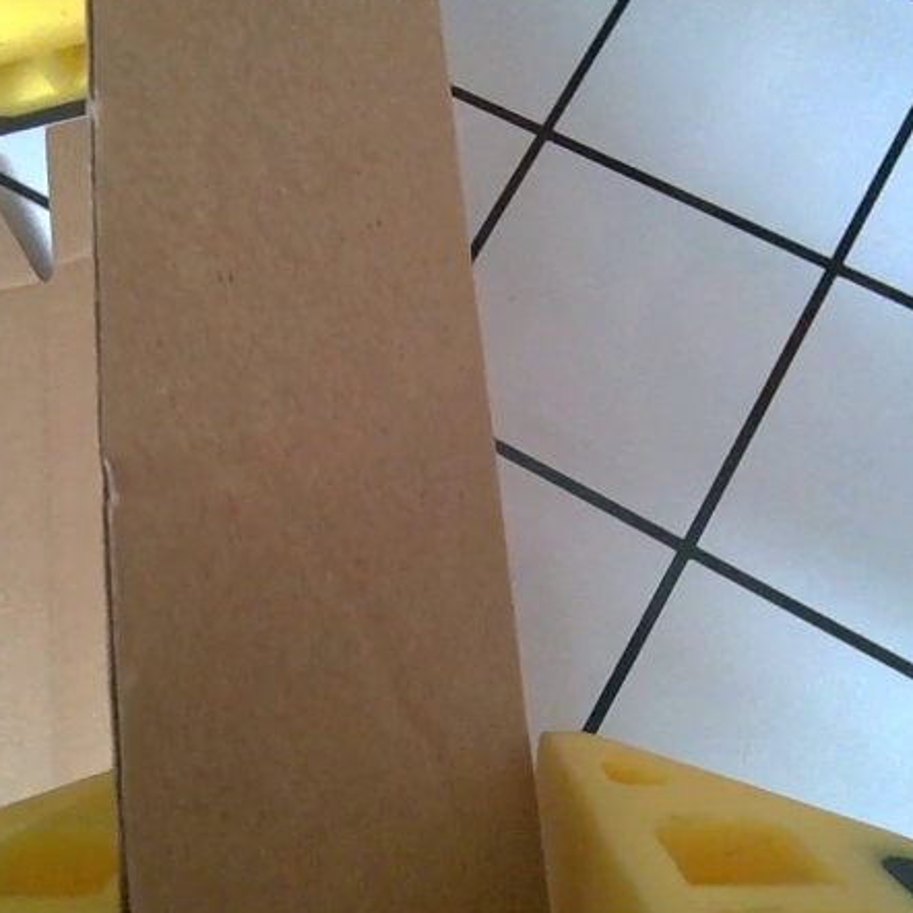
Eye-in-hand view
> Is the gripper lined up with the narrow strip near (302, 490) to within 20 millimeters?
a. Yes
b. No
b. No
